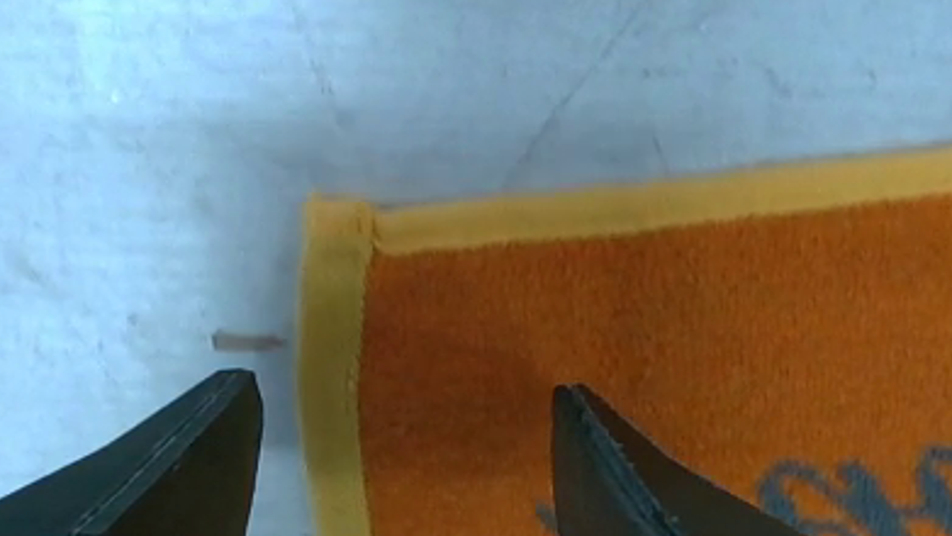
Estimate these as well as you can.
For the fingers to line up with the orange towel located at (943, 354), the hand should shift 3.5 inches to the right.
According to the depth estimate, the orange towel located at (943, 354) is 6.2 inches from the camera.
